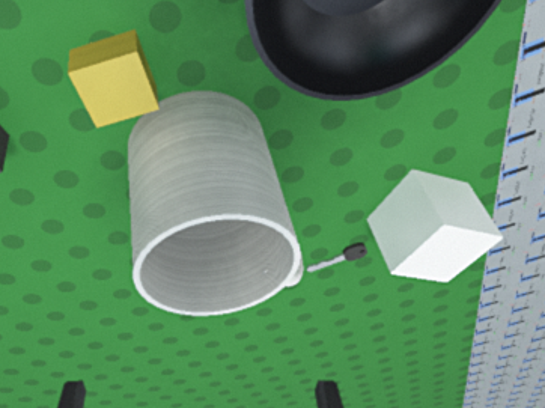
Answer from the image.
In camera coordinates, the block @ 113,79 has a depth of 23.7 centimeters.
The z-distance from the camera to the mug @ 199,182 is 22.8 centimeters.
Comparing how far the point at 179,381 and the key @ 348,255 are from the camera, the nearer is the key @ 348,255.
